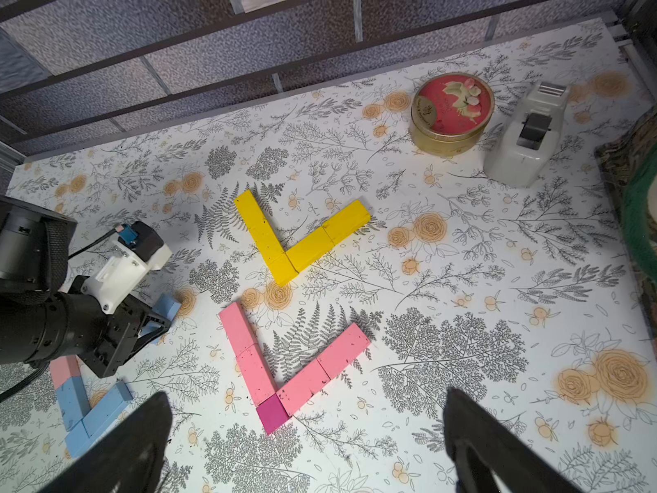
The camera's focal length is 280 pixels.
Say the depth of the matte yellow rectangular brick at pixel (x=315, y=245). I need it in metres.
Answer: approximately 0.377 m
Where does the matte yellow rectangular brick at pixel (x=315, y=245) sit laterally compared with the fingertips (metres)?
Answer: 0.012 m right
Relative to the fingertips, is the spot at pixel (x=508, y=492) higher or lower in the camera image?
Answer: lower
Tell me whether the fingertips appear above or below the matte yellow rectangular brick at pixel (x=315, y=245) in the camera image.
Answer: below
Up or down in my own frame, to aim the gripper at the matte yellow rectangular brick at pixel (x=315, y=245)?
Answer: down
